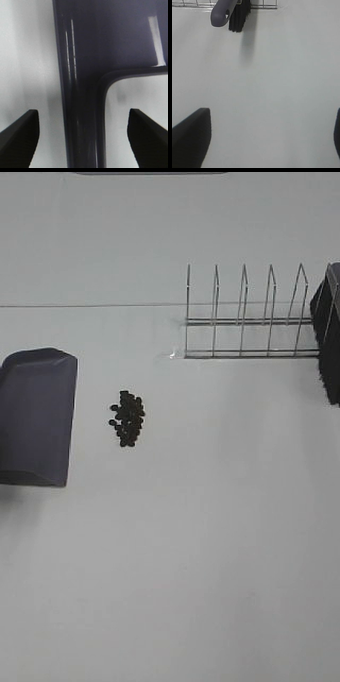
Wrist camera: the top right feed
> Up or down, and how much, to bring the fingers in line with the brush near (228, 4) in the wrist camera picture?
4.4 cm up in the tool frame.
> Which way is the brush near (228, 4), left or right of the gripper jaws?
Left!
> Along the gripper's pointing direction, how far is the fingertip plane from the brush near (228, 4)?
30.1 cm along the approach axis.
